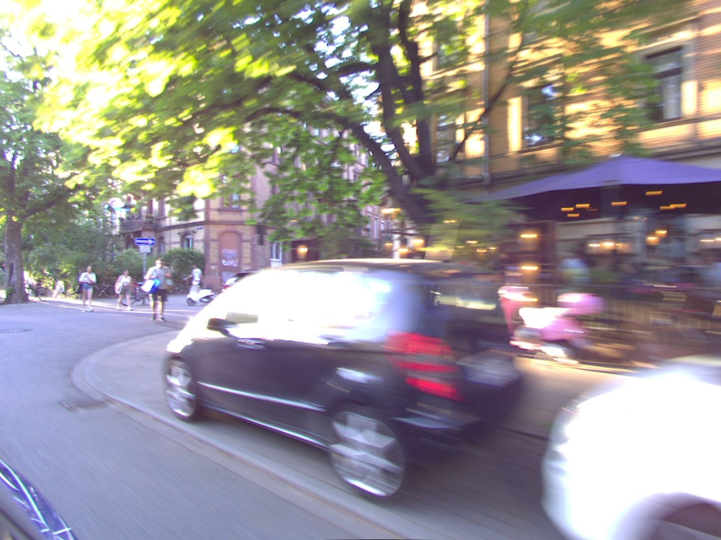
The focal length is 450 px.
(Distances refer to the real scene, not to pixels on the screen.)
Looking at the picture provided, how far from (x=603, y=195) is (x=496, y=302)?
9037mm

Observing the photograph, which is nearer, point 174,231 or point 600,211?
point 600,211

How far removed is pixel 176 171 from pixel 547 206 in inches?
339

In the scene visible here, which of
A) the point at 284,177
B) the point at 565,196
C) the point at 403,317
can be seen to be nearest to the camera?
the point at 403,317

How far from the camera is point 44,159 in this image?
60.2ft

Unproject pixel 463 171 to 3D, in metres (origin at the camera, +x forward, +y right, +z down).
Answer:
(10.51, 2.45, -2.27)

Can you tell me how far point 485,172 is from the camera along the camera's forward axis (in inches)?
613

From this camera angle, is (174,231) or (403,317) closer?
(403,317)

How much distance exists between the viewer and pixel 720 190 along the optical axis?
897cm

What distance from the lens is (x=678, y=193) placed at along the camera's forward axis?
9.94 meters

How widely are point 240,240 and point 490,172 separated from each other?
61.9 ft

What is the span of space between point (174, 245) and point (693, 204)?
3044 cm

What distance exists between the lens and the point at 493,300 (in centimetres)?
320

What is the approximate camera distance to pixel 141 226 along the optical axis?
115 feet

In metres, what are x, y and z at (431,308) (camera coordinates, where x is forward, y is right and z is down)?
(4.37, 0.70, 0.36)

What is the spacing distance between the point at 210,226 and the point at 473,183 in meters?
19.3

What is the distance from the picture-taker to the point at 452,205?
8.49m

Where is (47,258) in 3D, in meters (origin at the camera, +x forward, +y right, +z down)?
(27.93, -18.71, -0.68)

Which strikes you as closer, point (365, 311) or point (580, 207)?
point (365, 311)

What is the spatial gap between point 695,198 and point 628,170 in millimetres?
3482

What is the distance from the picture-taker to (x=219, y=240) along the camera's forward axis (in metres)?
29.5

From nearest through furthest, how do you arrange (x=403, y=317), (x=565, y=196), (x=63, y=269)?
(x=403, y=317) < (x=565, y=196) < (x=63, y=269)

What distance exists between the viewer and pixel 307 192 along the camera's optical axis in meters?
16.3
